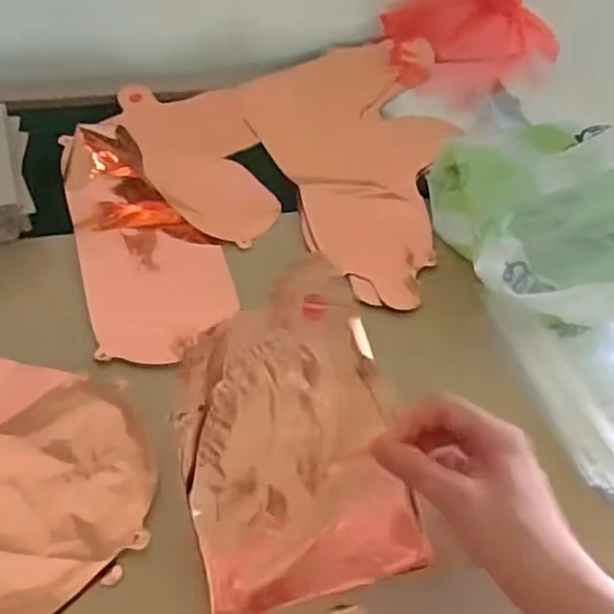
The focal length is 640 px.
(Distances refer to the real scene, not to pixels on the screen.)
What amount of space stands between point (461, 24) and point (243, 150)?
33.5 cm

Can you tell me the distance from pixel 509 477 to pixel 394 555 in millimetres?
96

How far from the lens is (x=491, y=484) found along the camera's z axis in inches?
12.94

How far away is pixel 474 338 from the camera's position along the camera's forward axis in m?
0.53

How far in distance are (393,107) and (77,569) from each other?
0.60 metres

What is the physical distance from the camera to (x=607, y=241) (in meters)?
0.62

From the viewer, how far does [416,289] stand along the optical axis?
0.57 metres

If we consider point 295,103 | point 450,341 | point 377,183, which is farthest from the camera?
point 295,103

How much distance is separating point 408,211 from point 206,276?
0.21m

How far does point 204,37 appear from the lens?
35.56 inches

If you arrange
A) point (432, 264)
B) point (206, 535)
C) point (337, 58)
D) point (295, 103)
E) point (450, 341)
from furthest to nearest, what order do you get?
point (337, 58) → point (295, 103) → point (432, 264) → point (450, 341) → point (206, 535)

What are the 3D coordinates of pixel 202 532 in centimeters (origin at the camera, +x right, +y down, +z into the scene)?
(-6.0, 12.9, 36.9)

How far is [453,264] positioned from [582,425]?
0.19 m

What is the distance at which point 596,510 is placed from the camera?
0.43 metres

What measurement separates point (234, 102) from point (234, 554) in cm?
55.8

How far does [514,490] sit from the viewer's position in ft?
1.07

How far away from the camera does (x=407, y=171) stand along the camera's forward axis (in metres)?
0.68

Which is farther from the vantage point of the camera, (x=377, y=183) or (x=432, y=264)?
(x=377, y=183)

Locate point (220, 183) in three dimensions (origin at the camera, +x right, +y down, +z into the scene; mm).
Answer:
(-89, -127, 665)

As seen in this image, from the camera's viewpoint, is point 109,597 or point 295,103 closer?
point 109,597

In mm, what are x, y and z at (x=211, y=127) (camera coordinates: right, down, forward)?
(-109, -206, 741)

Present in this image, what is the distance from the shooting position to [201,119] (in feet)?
2.44

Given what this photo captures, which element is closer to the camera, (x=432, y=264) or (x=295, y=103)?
(x=432, y=264)
